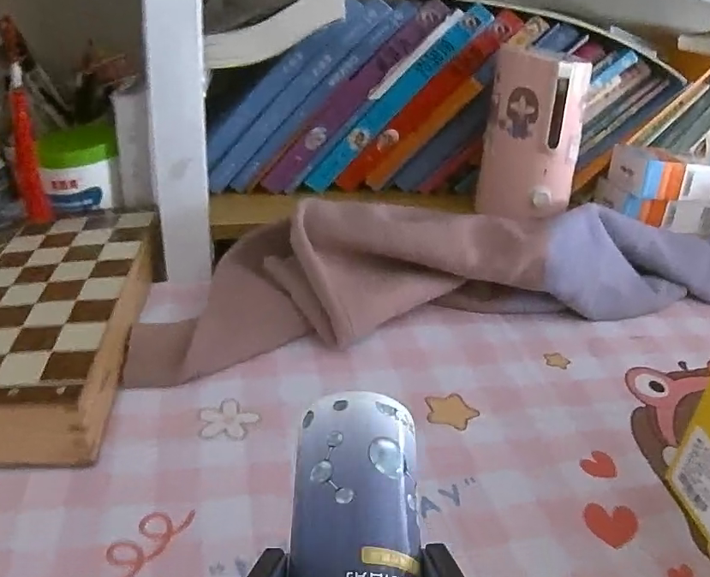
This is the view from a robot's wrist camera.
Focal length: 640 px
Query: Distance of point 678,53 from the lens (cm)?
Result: 64.3 cm
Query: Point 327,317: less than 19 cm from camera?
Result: No
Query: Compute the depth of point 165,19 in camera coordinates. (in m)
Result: 0.436 m
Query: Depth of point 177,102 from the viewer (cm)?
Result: 47.1 cm
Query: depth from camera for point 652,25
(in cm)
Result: 75.1 cm
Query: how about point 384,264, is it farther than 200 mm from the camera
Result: Yes
